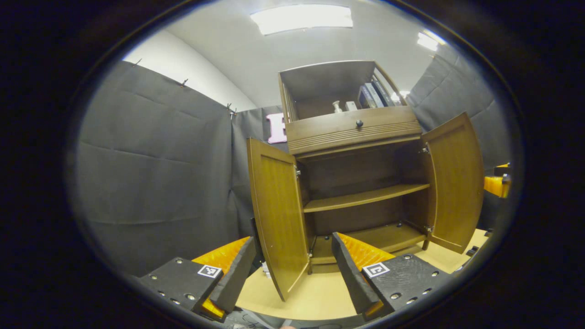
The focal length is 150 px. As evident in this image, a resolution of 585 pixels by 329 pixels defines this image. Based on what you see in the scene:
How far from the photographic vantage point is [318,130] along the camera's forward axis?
55.3 centimetres

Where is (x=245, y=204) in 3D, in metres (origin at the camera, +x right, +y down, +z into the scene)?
(-0.365, 0.355, 1.084)

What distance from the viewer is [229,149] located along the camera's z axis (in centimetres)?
118.5

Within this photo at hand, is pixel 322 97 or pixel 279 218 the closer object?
pixel 279 218

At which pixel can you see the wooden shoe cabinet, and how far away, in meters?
(354,132), 0.520 meters

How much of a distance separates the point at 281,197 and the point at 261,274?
537mm

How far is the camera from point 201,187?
0.810m

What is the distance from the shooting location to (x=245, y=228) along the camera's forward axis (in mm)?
1051

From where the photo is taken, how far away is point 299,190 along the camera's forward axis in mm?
551

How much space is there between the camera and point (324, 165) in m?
0.824

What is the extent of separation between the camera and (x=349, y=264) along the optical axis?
0.078m

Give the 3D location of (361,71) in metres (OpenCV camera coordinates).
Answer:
(0.405, -0.620, 0.605)

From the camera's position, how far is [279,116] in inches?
49.44

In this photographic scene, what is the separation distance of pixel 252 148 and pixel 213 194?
2.599ft

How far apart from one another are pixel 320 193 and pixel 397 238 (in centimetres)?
53.3

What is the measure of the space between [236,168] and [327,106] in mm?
876

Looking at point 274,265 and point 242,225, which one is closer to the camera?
point 274,265

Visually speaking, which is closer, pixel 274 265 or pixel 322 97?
pixel 274 265
